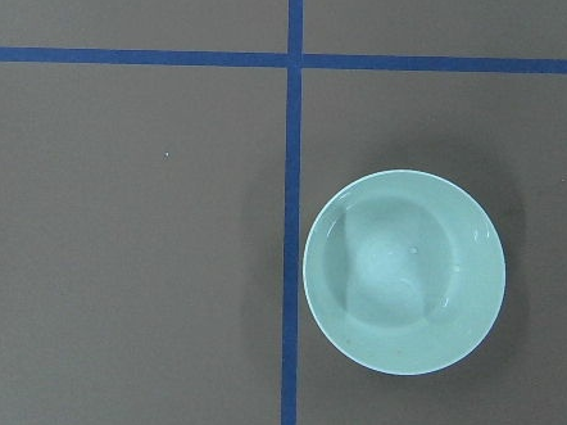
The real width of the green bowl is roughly 12 cm.
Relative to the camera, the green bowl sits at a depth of 40 cm.
